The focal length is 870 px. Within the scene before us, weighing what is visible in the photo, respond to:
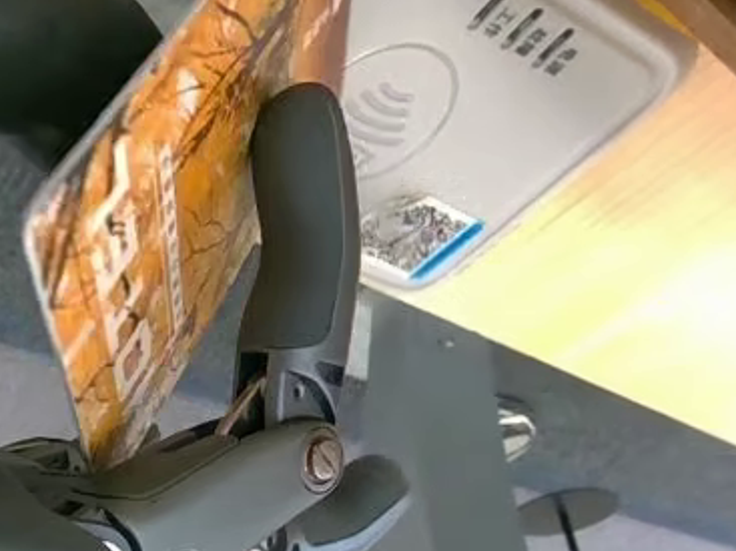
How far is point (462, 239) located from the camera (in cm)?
18.9

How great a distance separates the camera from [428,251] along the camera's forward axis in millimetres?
191

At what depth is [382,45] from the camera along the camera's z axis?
0.489ft

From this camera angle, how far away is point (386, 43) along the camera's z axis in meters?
0.149

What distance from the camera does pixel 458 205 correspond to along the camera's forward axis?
0.181 m

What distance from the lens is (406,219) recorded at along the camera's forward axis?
0.182m

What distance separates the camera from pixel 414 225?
184 mm
